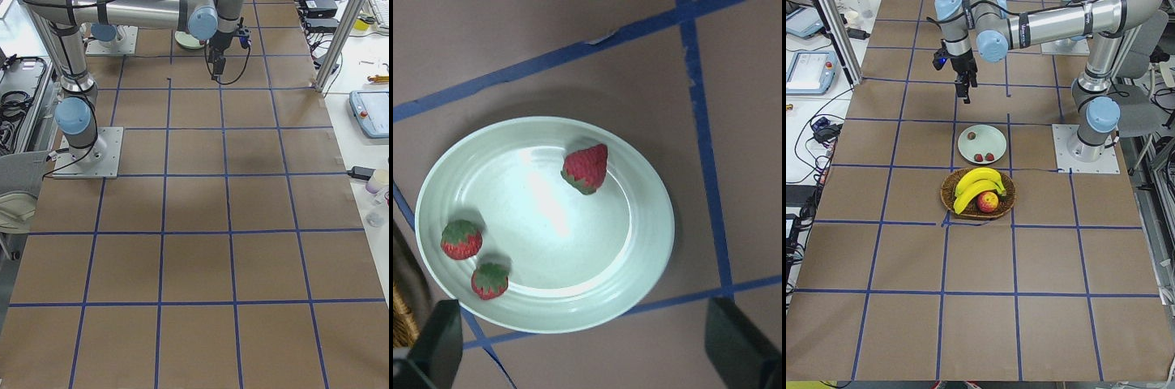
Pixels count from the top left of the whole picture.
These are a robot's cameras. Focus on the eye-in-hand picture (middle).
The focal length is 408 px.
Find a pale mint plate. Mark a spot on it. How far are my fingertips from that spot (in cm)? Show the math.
Where the fingertips would meet: pixel (582, 307), depth ≈ 15.9 cm
Pale mint plate: pixel (651, 236), depth ≈ 31.7 cm
Forward = object depth − fingertip depth = 31.7 − 15.9 = 15.8 cm
Right of the fingertips ≈ 6.5 cm
Down from the fingertips ≈ -1.6 cm
Straight-line distance = √(forward² + right² + down²) = √(15.8² + 6.5² + (-1.6)²) = 17.2 cm
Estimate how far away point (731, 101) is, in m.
0.280
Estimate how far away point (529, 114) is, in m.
0.289
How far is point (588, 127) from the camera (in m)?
0.267
